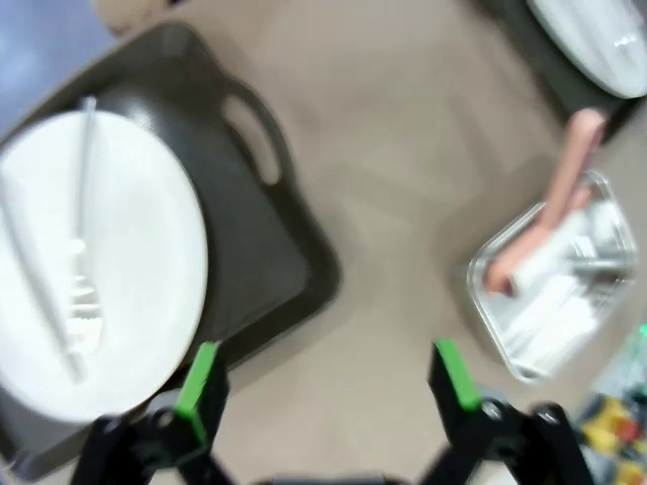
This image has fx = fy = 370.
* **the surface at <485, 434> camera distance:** 8.0 centimetres
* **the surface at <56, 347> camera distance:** 24.8 centimetres
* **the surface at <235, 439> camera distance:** 27.8 centimetres
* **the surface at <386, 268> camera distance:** 30.2 centimetres
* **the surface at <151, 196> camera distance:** 26.2 centimetres
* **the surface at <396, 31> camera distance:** 31.6 centimetres
